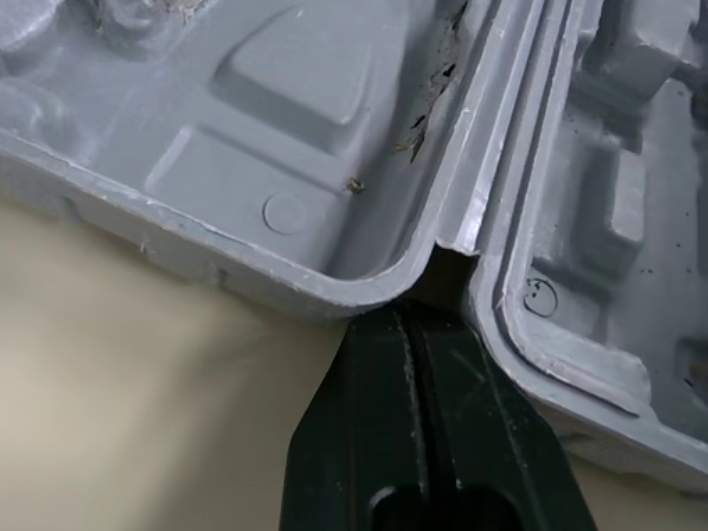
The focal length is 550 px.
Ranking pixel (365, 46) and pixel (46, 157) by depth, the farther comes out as pixel (365, 46).
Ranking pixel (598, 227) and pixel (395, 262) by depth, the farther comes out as pixel (598, 227).
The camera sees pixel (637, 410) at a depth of 8 centimetres.
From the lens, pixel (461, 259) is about 8 centimetres away.
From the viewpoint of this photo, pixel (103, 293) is 9 centimetres away.
